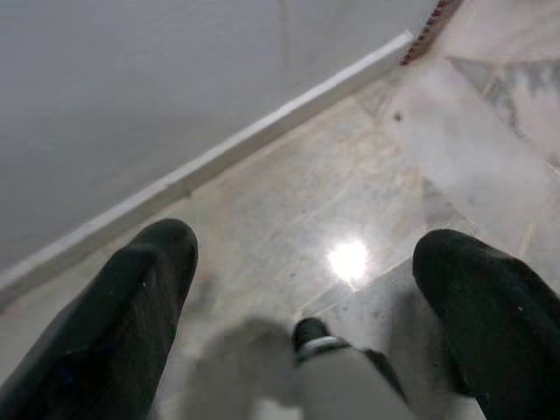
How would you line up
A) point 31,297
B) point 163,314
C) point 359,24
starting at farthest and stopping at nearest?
point 31,297 → point 359,24 → point 163,314

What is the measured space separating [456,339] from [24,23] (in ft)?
0.989

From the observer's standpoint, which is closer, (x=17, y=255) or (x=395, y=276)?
(x=17, y=255)

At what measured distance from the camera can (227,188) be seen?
665 mm

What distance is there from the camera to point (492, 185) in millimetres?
683

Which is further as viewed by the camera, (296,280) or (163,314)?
(296,280)

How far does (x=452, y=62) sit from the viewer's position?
0.726m

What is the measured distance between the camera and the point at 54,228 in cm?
50.7

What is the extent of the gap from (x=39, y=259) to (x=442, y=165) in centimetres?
72.7

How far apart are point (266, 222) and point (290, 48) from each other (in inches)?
12.39

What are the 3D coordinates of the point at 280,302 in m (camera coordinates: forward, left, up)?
(0.637, 0.005, -0.163)

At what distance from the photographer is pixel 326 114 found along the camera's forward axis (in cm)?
69.5

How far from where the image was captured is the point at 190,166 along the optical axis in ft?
1.913

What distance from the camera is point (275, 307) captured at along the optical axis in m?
0.636

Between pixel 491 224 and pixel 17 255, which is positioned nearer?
pixel 17 255

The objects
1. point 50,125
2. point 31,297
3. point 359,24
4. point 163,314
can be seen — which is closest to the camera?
point 163,314

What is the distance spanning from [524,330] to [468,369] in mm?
23

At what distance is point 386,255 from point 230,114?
378mm

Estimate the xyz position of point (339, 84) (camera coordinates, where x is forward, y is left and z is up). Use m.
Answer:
(0.627, -0.101, 0.227)

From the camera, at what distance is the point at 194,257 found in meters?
0.100

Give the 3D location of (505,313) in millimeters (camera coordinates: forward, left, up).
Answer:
(66, -42, -19)

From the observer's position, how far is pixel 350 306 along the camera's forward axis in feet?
2.098

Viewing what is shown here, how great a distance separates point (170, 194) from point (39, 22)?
392 millimetres
